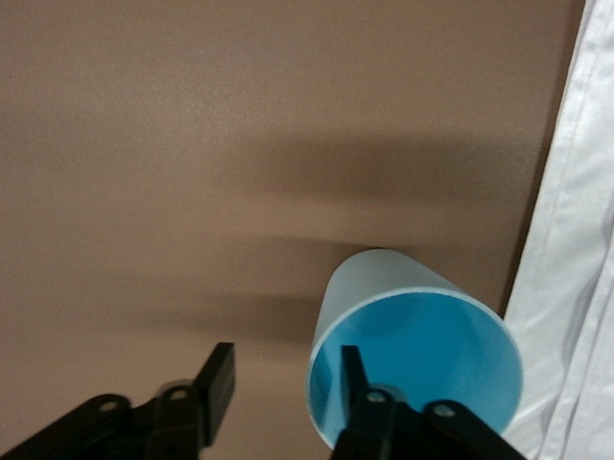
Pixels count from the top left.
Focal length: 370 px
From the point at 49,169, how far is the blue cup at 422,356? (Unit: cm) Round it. The 3D distance between the point at 49,169 and the blue cup at 422,356 comes to 22 centimetres.
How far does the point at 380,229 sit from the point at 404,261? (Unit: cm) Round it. The distance of the point at 404,261 from the point at 380,229 is about 3 centimetres.
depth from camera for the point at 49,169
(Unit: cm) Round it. From where the picture was taken, the point at 49,169 is about 19 centimetres away.
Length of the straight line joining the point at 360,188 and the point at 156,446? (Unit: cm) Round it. A string stretched from the point at 360,188 to the point at 156,446 would measure 15 centimetres.
